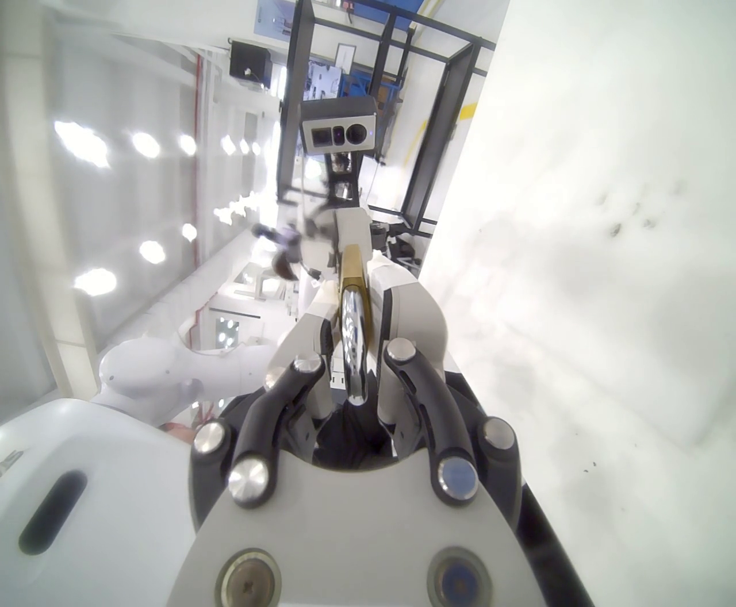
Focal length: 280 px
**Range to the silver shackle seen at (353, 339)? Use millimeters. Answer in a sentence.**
The distance from the camera to the silver shackle seen at (353, 339) is 105mm.

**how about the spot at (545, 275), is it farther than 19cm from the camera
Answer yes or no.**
yes

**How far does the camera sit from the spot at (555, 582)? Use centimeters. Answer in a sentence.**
The spot at (555, 582) lies at roughly 19.3cm from the camera.

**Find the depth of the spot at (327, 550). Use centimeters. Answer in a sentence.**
The camera is separated from the spot at (327, 550) by 4.8cm.

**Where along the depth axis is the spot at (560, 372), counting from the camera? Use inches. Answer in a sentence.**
In this image, the depth of the spot at (560, 372) is roughly 9.3in.

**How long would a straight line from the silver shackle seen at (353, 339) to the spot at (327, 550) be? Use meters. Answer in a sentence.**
distance from the silver shackle seen at (353, 339) to the spot at (327, 550) is roughly 0.064m

